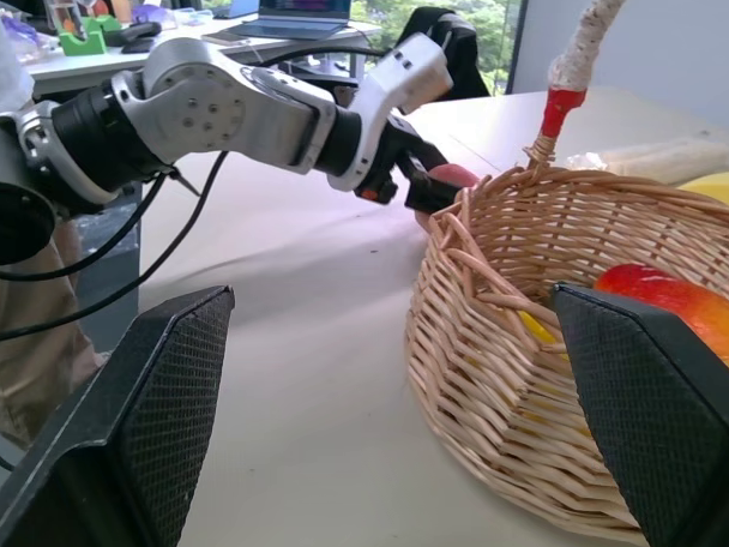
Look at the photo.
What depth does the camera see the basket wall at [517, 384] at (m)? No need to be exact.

0.19

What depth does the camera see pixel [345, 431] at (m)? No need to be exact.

0.25

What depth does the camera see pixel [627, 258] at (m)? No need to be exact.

0.32

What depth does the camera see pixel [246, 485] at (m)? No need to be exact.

0.23

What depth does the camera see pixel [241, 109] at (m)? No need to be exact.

0.28

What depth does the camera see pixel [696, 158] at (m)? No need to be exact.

0.51

